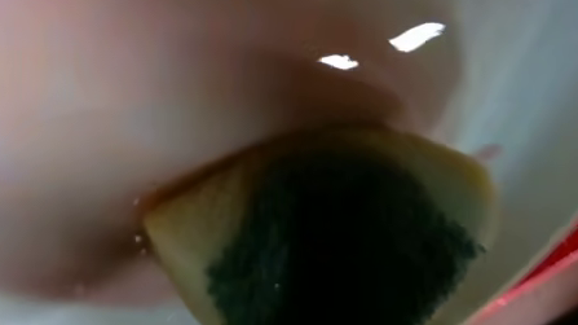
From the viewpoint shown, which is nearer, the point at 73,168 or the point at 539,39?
the point at 73,168

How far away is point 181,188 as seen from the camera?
0.242ft

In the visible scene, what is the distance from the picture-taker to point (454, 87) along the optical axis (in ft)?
0.265

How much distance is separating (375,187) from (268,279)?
24 mm

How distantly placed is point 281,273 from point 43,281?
41 mm

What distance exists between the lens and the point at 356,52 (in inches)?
2.62

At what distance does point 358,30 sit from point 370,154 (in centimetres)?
2.2

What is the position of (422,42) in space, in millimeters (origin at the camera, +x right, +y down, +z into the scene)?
(23, -20, 70)

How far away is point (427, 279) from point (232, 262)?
0.106ft

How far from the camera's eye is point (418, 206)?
0.071m

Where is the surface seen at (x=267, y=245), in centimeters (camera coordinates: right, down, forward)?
(-0.3, 1.3, 6.8)

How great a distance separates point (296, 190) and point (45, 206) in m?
0.038

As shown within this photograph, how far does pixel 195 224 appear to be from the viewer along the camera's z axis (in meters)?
0.074

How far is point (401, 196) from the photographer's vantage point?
2.82 inches

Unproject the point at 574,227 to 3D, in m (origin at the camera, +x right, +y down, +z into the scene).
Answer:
(0.120, 0.027, 0.165)

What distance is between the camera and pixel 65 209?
6.6 centimetres

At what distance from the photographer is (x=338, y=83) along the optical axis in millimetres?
69

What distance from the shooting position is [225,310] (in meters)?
0.068
